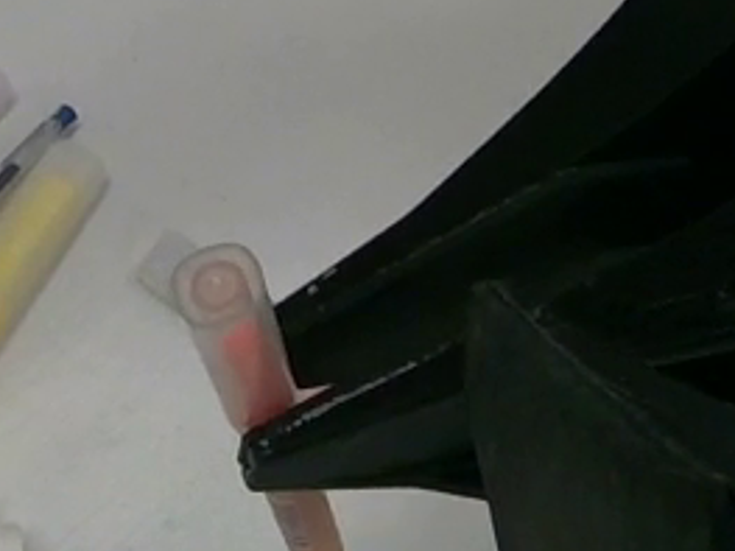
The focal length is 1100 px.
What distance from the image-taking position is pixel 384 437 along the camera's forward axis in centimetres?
16.4

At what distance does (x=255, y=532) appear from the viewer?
37.1cm

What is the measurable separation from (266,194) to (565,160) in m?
0.28

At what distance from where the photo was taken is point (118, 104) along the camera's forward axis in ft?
1.35

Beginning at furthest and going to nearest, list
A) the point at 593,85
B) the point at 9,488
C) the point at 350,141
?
1. the point at 350,141
2. the point at 9,488
3. the point at 593,85

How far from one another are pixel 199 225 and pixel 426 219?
251 millimetres

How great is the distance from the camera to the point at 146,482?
0.36 m

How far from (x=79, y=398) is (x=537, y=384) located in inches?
10.41

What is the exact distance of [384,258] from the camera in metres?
0.17

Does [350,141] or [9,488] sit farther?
[350,141]

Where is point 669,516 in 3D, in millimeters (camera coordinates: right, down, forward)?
(23, 18, 90)

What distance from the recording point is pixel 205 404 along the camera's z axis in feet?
1.25

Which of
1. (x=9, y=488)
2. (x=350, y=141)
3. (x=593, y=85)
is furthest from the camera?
(x=350, y=141)

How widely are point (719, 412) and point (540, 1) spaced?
48.6 cm

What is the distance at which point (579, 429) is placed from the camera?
0.11m

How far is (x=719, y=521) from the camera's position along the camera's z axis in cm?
8.2

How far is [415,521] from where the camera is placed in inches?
15.86

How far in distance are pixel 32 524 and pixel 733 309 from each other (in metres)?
0.25

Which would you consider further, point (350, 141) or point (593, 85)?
point (350, 141)

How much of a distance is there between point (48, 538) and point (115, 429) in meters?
0.04

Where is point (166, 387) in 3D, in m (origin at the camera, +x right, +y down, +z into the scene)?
(-0.070, 0.038, 0.376)

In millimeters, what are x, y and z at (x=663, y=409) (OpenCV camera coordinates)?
(26, 12, 102)
